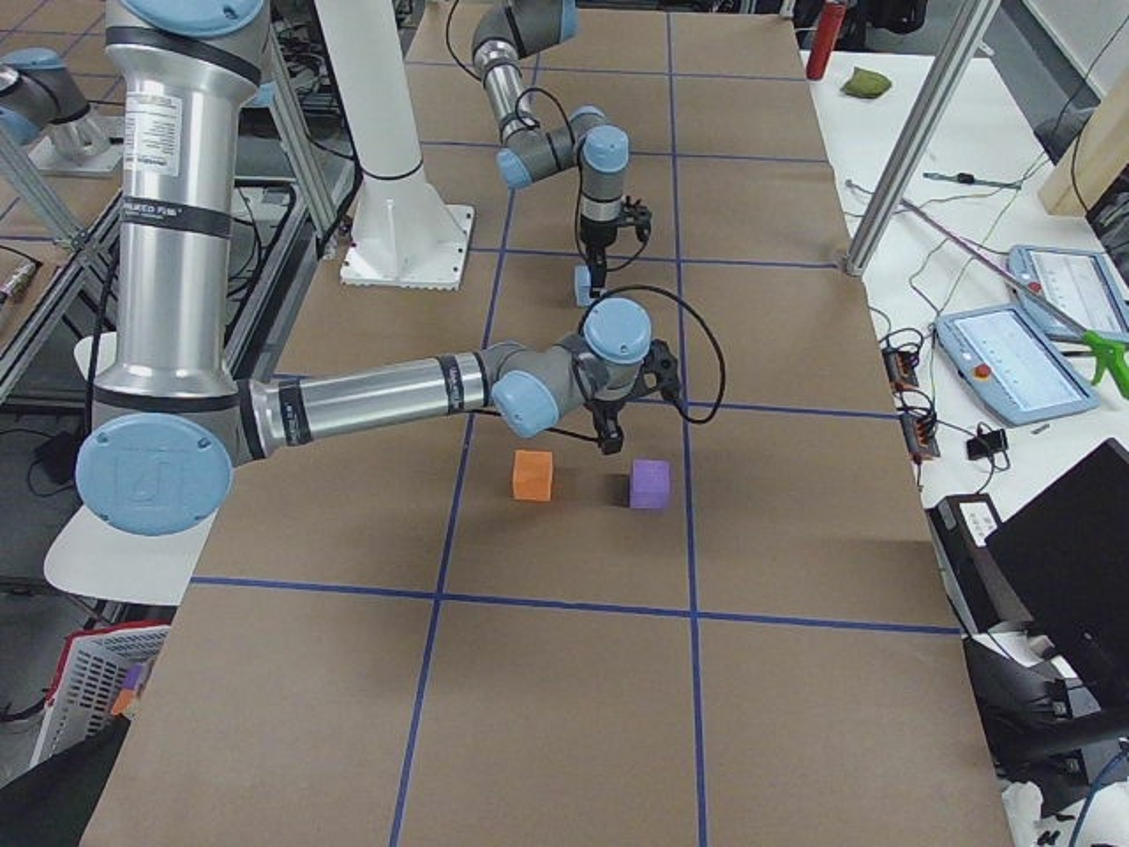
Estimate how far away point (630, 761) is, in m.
0.889
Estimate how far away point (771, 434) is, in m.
1.193
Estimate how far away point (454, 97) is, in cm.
185.5
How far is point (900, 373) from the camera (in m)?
1.369
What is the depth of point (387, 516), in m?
1.095
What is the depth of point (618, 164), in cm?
112.7
